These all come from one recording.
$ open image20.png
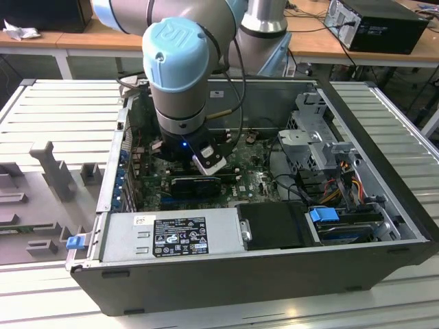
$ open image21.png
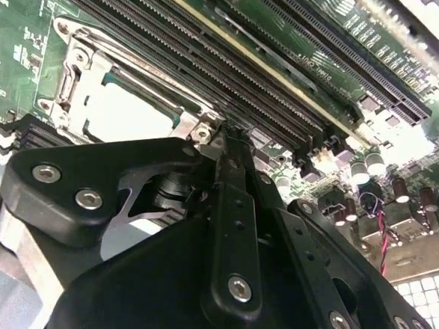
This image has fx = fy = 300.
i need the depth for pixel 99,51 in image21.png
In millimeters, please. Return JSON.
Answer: {"value_mm": 133}
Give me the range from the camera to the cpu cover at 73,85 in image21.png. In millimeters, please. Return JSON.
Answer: {"value_mm": 148}
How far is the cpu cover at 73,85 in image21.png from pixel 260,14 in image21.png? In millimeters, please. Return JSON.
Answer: {"value_mm": 98}
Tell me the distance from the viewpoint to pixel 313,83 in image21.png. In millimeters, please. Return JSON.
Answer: {"value_mm": 129}
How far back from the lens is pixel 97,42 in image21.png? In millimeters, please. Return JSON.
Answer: {"value_mm": 131}
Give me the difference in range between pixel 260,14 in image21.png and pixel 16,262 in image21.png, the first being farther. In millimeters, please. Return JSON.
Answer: {"value_mm": 39}
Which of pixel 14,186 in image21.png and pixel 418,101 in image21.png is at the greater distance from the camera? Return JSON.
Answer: {"value": "pixel 418,101 in image21.png"}
